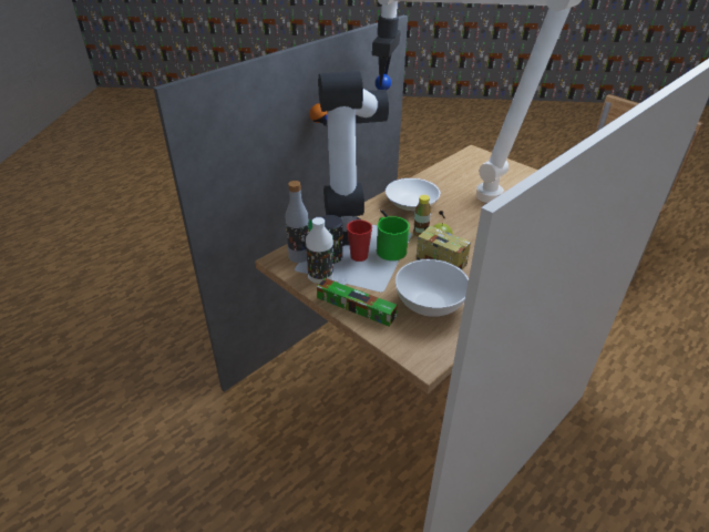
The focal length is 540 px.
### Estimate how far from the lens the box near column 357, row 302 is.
roughly 1.31 meters

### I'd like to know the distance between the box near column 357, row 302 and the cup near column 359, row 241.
roughly 0.20 meters

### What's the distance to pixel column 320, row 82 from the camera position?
roughly 1.34 meters

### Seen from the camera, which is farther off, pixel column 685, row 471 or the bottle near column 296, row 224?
pixel column 685, row 471

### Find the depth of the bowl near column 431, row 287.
roughly 1.40 meters

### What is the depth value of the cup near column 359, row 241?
roughly 1.44 meters

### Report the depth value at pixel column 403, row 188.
roughly 1.77 meters

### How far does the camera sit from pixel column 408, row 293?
roughly 1.37 meters

